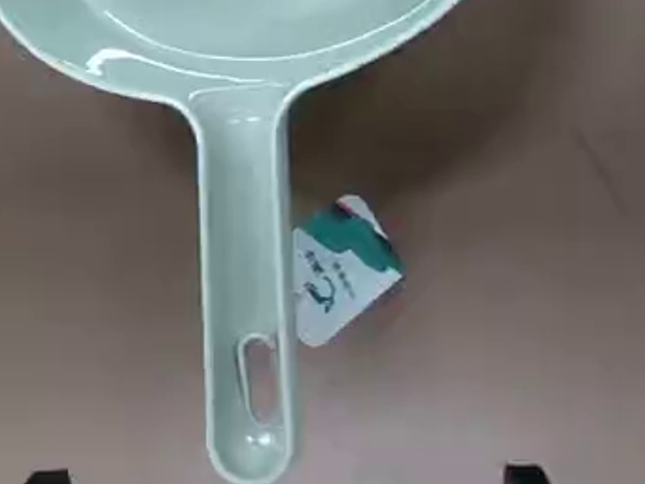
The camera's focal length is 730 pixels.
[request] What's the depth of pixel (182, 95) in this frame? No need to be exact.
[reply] ~25 centimetres
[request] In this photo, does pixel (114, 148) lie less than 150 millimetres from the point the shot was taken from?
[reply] No
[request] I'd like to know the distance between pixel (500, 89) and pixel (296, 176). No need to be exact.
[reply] ~9 centimetres
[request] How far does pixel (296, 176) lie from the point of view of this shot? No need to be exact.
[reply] ~31 centimetres
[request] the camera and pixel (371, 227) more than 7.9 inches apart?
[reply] Yes
